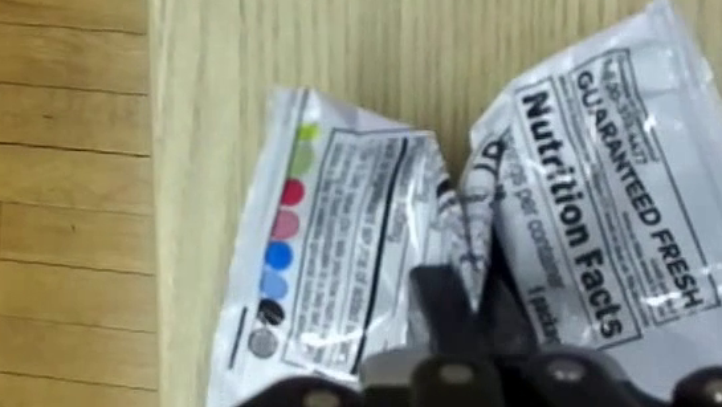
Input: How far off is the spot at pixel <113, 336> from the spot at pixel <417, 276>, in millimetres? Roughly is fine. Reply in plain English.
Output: Somewhere around 840 millimeters.
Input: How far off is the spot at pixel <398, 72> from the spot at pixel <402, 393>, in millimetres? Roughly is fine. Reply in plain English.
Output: Somewhere around 86 millimeters.
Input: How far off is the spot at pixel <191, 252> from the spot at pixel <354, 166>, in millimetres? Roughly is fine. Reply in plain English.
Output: Somewhere around 49 millimeters.
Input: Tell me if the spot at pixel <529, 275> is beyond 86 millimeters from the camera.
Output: Yes.
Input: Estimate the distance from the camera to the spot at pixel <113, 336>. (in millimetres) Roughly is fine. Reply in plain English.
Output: About 950 millimeters from the camera.
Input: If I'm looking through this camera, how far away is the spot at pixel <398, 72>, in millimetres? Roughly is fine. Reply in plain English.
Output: That's 198 millimeters.
